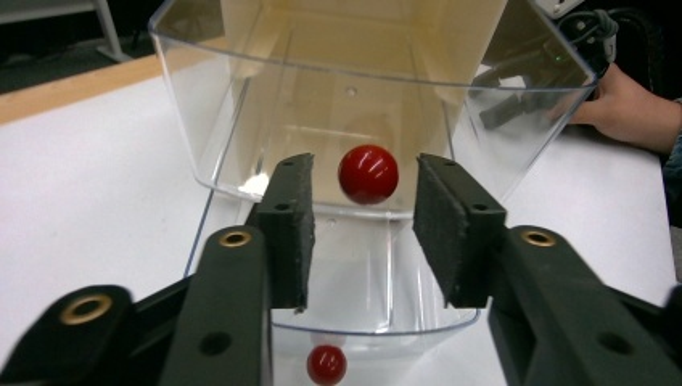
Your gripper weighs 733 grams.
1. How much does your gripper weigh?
My gripper weighs 733 grams.
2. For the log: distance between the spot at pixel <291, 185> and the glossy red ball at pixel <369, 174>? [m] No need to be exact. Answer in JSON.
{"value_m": 0.03}
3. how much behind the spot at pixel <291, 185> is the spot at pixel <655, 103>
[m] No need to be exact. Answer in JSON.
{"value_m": 0.27}
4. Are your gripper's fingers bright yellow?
No, my gripper's fingers are black.
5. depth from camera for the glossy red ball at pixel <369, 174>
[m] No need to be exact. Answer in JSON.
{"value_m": 0.11}
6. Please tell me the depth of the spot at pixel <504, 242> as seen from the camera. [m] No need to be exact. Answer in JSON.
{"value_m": 0.08}
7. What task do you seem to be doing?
Reaching to grasp a round red knob or ball
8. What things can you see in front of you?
I can see two shiny red balls or knobs, clear plastic bins, a white tabletop, a person's hand and my black gripper fingers.
